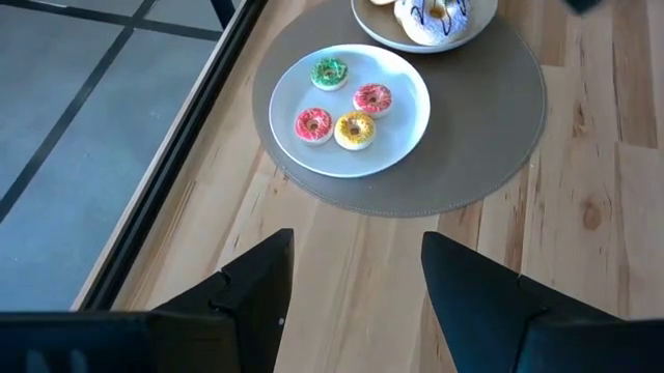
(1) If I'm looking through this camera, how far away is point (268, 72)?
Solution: 492 millimetres
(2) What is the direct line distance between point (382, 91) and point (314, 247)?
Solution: 213 millimetres
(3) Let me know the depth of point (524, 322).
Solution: 60 millimetres
